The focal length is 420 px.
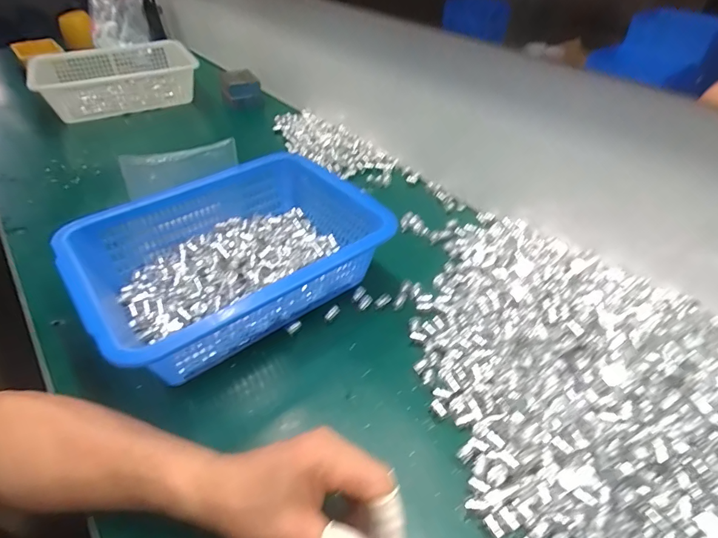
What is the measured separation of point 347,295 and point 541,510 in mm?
274

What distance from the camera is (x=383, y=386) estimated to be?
412 mm

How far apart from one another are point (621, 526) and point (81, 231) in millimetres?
546

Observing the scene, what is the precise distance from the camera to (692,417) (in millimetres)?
335

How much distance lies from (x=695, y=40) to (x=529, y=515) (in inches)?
86.92

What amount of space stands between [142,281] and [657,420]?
511 mm

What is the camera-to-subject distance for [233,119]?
3.168ft

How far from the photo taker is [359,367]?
1.402ft

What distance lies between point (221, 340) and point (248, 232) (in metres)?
0.179

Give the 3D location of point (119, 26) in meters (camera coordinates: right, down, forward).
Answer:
(-0.599, -0.605, 1.055)

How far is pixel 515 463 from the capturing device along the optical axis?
344mm

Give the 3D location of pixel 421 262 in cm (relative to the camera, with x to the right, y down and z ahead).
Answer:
(8.1, -0.9, 55.2)

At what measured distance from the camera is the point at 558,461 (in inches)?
13.15

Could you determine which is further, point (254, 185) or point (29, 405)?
point (254, 185)

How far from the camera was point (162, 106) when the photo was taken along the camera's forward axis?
939mm

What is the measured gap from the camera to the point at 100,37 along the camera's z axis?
1.026m

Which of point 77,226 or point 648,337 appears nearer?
point 648,337

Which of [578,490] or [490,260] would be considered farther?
[490,260]

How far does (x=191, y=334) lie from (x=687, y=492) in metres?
0.397

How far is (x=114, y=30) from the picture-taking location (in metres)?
1.057

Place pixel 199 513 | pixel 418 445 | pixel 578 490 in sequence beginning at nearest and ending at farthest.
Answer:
1. pixel 199 513
2. pixel 578 490
3. pixel 418 445

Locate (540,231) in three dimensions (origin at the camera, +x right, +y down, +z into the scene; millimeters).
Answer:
(248, -52, 576)

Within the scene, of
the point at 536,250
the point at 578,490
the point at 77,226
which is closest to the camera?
the point at 578,490
